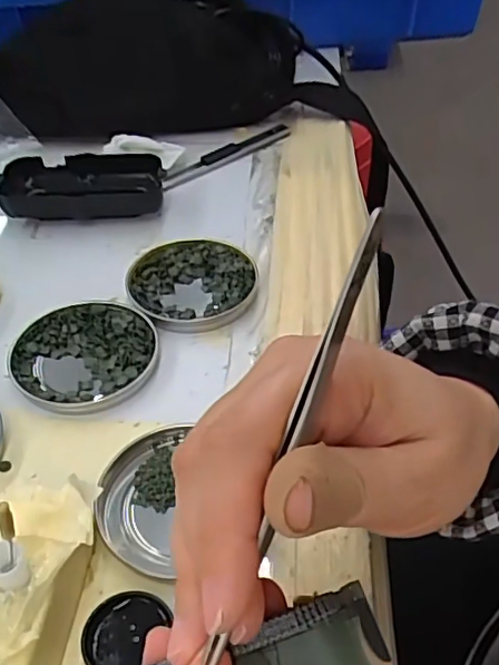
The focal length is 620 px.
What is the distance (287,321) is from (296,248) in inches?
2.66

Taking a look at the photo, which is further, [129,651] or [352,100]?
[352,100]

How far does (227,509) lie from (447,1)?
65.2cm

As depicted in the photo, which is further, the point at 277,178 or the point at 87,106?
the point at 87,106

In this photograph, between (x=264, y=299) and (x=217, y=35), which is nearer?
(x=264, y=299)

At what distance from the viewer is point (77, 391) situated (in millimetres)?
335

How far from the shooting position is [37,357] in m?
0.353

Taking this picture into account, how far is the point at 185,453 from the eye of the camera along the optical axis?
6.33 inches

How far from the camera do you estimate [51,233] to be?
0.443 metres

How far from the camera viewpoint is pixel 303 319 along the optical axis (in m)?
0.364

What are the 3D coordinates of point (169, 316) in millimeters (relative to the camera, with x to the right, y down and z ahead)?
(-47, -8, 376)

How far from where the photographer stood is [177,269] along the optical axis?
40.4 centimetres

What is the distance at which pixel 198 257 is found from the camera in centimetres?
40.7

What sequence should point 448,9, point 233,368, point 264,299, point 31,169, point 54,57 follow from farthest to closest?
1. point 448,9
2. point 54,57
3. point 31,169
4. point 264,299
5. point 233,368

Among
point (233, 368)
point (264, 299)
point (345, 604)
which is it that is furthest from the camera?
point (264, 299)

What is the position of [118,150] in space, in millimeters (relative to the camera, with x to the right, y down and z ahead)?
(-96, -131, 481)

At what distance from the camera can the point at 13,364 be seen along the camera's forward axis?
344 mm

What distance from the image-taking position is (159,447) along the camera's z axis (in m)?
0.306

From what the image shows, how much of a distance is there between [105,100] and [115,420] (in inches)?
13.15

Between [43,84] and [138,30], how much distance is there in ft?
0.347

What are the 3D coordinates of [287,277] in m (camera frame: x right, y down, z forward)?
(0.024, -0.032, 0.390)

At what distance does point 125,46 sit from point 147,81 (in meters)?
0.032
